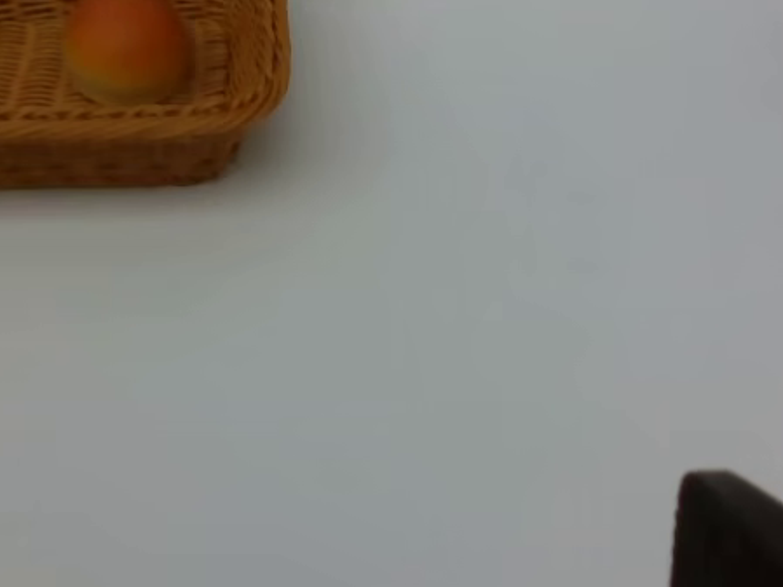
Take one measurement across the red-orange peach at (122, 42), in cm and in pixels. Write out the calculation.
True span ~ 6.6 cm
Endpoints: (65, 42), (190, 42)
Span in the image = 190 - 65 = 125 px
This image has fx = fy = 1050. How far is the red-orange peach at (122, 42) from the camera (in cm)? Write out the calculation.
Depth = focal length * true span / span in the image = 1050 * 6.6 / 125 = 55.4 cm
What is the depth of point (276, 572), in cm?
39.3
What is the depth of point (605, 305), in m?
0.48
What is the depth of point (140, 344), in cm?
47.1
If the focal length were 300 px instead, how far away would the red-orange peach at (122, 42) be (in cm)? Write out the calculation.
Depth = focal length * true span / span in the image = 300 * 6.6 / 125 = 15.8 cm
